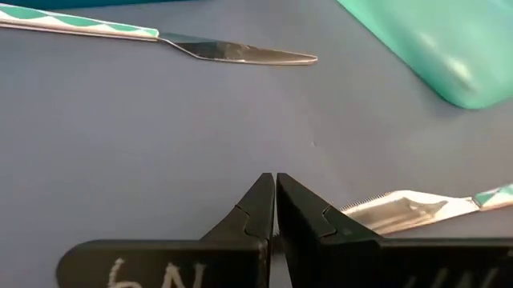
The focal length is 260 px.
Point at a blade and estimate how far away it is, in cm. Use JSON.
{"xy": [207, 49], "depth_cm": 18.6}
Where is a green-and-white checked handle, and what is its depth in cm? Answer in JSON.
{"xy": [18, 17], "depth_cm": 17.6}
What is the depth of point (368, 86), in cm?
18.2
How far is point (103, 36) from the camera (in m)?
0.185
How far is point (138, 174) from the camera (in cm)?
13.0
